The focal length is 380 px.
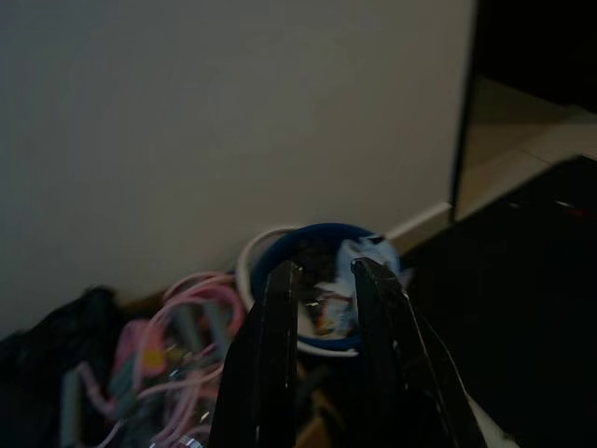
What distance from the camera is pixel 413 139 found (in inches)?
36.61

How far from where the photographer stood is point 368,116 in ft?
2.69

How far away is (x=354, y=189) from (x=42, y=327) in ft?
2.26

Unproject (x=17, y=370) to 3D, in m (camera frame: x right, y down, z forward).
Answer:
(-0.482, 0.250, 0.645)

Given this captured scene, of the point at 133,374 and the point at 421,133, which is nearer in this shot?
the point at 133,374

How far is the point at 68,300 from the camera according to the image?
67.9 centimetres

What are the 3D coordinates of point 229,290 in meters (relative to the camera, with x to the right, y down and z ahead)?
(-0.147, 0.139, 0.782)

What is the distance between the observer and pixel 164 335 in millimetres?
720

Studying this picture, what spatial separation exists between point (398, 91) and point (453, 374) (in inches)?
33.15

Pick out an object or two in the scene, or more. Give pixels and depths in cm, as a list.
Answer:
- bin (321, 281): 81.3 cm

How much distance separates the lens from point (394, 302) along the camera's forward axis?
0.275ft

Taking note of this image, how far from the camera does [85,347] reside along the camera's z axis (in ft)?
2.26

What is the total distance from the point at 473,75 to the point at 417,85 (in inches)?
6.39

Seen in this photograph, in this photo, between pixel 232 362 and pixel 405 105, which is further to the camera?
pixel 405 105

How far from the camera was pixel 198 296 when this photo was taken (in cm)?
78.1

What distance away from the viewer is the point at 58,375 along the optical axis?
0.66 m

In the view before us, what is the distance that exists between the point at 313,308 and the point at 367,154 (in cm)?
36.5

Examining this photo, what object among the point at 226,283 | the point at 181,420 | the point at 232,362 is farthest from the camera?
the point at 226,283
